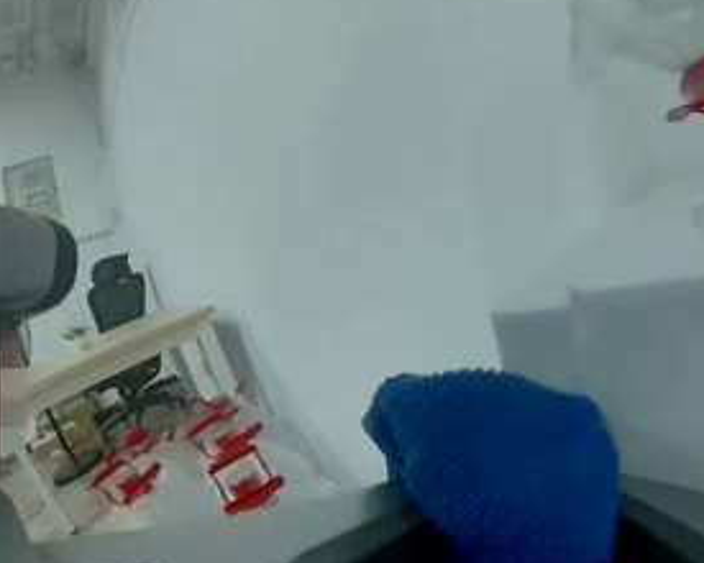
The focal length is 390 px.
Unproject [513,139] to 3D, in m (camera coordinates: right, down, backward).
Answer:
(0.145, -0.140, -0.338)

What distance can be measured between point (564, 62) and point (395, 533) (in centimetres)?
35.4

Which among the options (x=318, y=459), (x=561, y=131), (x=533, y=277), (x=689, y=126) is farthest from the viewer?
(x=318, y=459)

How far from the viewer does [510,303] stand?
0.399m

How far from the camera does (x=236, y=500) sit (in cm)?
66.0

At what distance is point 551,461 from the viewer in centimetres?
6.4

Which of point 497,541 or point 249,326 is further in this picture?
point 249,326

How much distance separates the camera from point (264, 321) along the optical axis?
1.060 meters

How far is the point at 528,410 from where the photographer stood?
71 millimetres

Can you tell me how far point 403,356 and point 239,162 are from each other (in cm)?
57.5

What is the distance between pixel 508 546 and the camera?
0.061 metres

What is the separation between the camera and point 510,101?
32.7 centimetres

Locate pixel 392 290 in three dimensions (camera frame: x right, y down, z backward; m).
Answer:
(0.057, 0.013, -0.570)

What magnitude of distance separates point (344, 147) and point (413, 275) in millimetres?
212

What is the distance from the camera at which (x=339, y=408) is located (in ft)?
2.870

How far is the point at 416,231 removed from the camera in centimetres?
49.1

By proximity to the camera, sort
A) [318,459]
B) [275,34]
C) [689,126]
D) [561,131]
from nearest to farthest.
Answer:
[689,126]
[561,131]
[275,34]
[318,459]

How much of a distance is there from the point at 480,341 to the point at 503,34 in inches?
13.61

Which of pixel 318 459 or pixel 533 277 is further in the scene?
pixel 318 459

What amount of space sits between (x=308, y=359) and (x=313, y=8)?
2.224 ft

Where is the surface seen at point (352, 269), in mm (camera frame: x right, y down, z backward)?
(0, -18, -643)

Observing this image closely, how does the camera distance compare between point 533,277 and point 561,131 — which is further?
point 533,277
